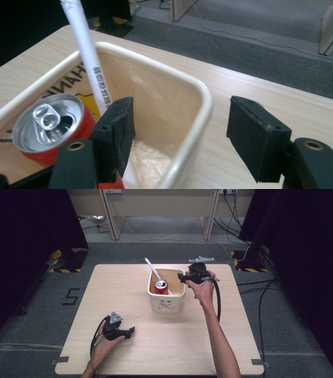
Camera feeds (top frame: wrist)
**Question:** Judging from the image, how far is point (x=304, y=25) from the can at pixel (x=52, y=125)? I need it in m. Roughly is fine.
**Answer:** As the crow flies, point (x=304, y=25) to the can at pixel (x=52, y=125) is 1.93 meters.

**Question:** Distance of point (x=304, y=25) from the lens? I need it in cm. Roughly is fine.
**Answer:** Along the camera's viewing axis, point (x=304, y=25) is 151 centimeters out.

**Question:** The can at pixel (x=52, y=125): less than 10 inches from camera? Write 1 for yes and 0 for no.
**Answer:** 1

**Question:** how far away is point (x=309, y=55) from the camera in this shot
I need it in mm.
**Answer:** From the lens, point (x=309, y=55) is about 1290 millimeters away.

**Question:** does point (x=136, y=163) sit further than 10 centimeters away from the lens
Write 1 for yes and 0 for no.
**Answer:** 1

